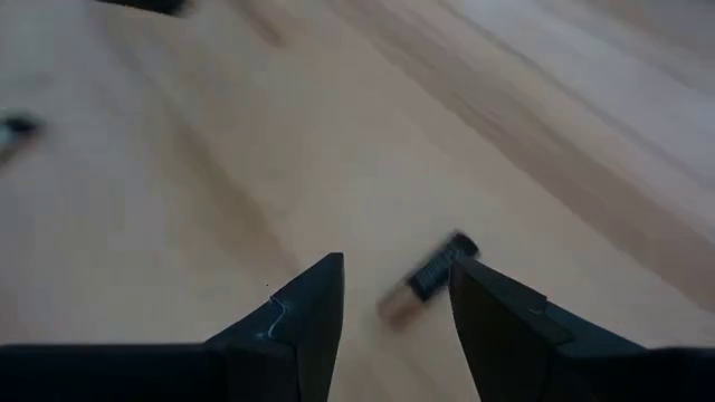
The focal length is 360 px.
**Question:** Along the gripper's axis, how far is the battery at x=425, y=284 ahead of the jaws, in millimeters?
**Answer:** approximately 40 millimeters

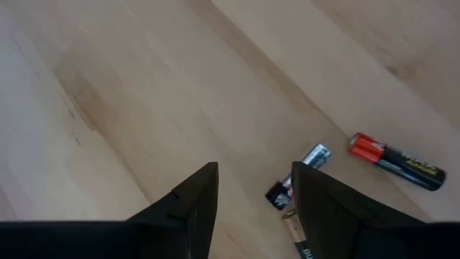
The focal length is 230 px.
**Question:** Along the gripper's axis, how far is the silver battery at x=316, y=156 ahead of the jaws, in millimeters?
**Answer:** approximately 31 millimeters

